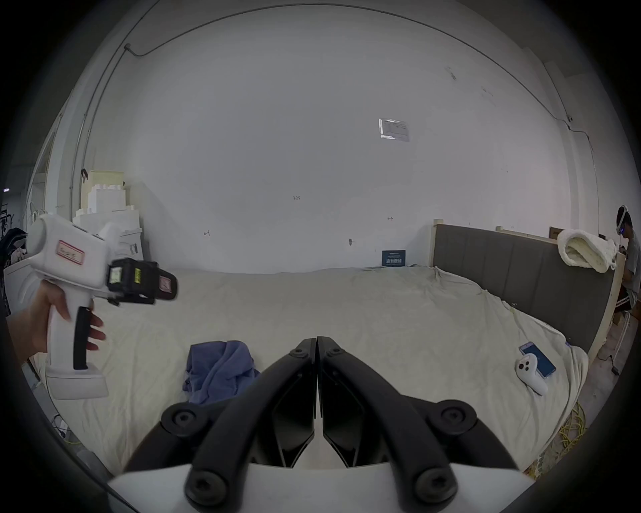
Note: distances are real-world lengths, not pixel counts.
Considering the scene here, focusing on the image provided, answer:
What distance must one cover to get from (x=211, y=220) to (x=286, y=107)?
924 millimetres

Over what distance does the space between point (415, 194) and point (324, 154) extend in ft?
2.196

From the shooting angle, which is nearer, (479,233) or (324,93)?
(479,233)

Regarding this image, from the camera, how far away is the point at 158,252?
1166 mm

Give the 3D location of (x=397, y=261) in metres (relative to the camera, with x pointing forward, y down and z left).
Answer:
(1.250, 0.028, -0.529)

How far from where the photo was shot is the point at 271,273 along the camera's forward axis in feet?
4.043

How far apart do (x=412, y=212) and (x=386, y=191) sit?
0.762 feet

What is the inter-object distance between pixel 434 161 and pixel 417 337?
125.1 centimetres

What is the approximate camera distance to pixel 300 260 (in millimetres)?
1221

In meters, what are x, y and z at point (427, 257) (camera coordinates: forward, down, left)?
(1.252, 0.005, -0.780)

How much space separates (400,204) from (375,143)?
44.7 cm

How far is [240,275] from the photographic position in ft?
3.609

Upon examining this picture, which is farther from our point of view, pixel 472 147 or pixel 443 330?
pixel 472 147

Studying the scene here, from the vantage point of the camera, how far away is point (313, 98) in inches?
39.19

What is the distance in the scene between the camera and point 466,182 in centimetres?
114.2

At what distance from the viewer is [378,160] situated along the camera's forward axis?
110.6cm

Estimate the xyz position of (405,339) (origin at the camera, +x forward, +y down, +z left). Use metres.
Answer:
(0.479, 0.237, -0.242)

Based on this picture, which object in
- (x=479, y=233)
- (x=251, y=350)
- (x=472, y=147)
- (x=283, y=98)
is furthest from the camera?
(x=472, y=147)

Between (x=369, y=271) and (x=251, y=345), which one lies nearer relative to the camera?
(x=251, y=345)

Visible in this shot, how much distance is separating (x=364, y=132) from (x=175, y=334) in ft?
4.737

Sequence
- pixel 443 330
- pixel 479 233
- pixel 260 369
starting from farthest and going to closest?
pixel 479 233, pixel 443 330, pixel 260 369

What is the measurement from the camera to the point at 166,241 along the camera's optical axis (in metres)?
1.153

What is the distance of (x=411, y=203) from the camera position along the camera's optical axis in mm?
1172
